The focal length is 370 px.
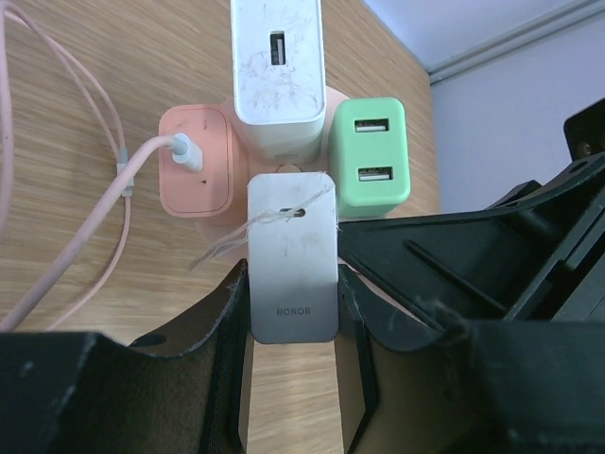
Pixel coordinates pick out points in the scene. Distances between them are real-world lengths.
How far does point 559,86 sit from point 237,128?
2.064 ft

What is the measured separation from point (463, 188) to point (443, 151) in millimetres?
81

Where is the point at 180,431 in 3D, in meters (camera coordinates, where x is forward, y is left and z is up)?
(0.062, 0.021, -0.034)

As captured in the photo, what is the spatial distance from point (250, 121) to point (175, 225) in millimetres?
161

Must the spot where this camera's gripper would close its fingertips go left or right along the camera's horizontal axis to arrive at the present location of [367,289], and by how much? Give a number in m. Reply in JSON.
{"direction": "right", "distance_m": 0.023}

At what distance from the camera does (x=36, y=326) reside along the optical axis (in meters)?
0.193

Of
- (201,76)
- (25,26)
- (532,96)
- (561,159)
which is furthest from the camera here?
(532,96)

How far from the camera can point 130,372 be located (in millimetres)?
43

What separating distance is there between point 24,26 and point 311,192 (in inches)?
8.39

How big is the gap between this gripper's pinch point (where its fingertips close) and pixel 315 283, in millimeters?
31

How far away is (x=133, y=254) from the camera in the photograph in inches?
9.33

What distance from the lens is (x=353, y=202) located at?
0.135 meters

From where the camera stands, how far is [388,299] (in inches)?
6.38

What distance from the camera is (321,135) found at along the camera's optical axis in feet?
0.463

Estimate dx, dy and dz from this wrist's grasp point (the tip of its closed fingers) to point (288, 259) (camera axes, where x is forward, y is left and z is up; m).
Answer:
(-0.030, 0.001, 0.008)

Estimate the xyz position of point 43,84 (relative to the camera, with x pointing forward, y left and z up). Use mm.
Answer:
(213, 152, 84)

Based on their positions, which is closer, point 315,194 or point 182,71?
point 315,194

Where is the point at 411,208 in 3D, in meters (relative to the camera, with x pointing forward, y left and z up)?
(0.542, -0.158, 0.030)

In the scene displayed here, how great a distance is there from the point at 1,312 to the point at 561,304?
25.5 centimetres

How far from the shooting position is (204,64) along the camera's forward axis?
0.995 feet

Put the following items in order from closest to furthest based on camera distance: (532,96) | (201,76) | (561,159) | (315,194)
(315,194)
(201,76)
(561,159)
(532,96)

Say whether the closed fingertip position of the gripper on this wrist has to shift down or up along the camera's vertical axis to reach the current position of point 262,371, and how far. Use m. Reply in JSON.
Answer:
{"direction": "down", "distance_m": 0.096}

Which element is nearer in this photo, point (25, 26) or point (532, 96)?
point (25, 26)

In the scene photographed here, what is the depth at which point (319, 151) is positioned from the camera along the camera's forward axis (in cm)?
15.5

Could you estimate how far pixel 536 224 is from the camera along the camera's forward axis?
0.148 m

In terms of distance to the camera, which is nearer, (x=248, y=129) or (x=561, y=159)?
(x=248, y=129)

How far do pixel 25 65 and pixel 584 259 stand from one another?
11.58 inches
